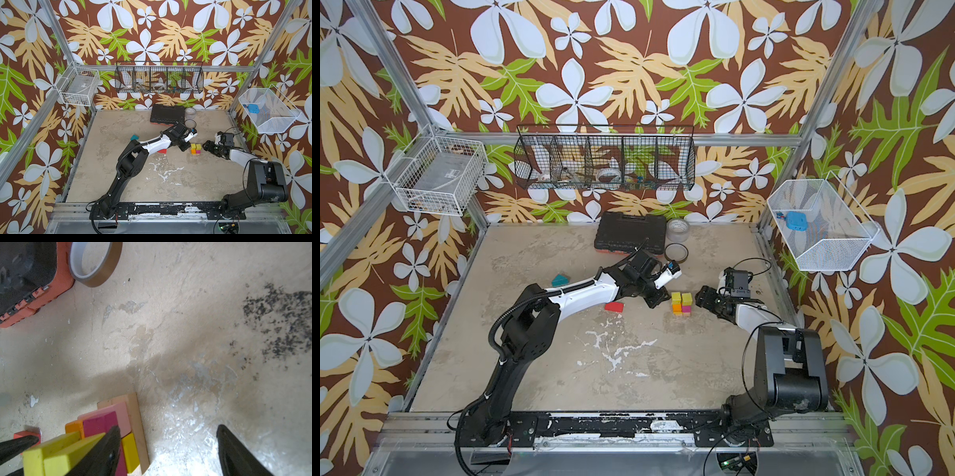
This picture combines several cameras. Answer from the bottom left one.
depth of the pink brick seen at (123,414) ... 13.2 centimeters
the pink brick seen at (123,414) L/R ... Left
